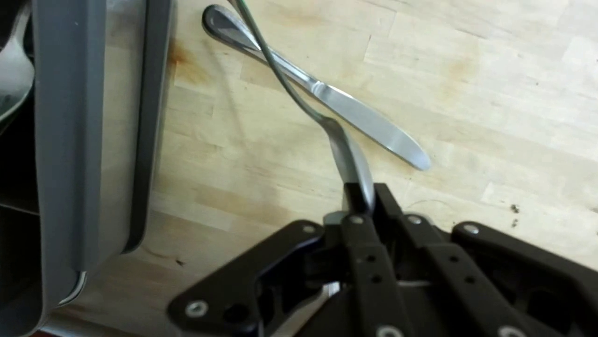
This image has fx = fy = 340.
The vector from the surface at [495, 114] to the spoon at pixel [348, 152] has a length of 226 mm.
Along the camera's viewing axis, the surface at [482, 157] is 330 mm out.
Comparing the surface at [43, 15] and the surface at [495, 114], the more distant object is the surface at [495, 114].
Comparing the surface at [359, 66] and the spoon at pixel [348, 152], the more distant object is the surface at [359, 66].
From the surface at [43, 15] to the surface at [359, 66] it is 230 mm.
